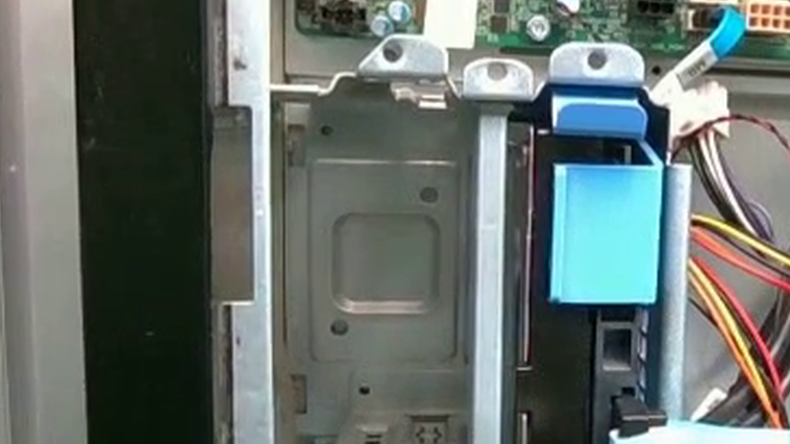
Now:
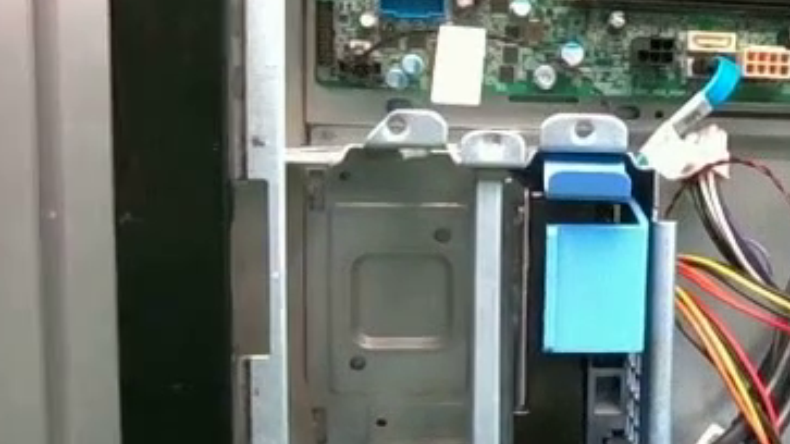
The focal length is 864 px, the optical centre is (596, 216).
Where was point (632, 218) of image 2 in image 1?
[644, 160]
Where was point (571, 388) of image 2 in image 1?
[577, 343]
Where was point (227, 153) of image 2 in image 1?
[206, 75]
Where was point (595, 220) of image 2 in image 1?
[605, 161]
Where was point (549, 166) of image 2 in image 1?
[558, 99]
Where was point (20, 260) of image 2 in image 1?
out of view
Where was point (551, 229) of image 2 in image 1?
[560, 169]
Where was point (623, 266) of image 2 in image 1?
[636, 210]
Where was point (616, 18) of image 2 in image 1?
out of view
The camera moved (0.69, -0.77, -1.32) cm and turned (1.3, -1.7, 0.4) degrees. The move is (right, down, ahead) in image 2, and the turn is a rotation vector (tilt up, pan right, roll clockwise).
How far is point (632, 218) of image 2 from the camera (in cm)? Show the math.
In image 1: (644, 160)
Lens distortion: small
Without the rotation = (644, 160) rotated by (-1.3, 1.7, -0.4) degrees = (669, 179)
Disparity in y = 179 - 218 = -39 px
Pixels from centre = 179 - 216 = -37 px
Depth = (focal length * move down - pixels from centre * move ahead) / disparity = (864 * (-0.77) - (-37) * (-1.32)) / (-39) = (-665.28 - 48.84) / (-39) = -714.12 / (-39) = 18.3 cm
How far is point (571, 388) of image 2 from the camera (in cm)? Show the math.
In image 1: (577, 343)
Lens distortion: small
Without the rotation = (577, 343) rotated by (-1.3, 1.7, -0.4) degrees = (604, 363)
Disparity in x = 604 - 571 = 33 px
Pixels from centre = 604 - 596 = 8 px
Depth = (focal length * move right - pixels from centre * move ahead) / disparity = (864 * 0.69 - 8 * (-1.32)) / 33 = (596.16 - (-10.56)) / 33 = 606.72 / 33 = 18.4 cm
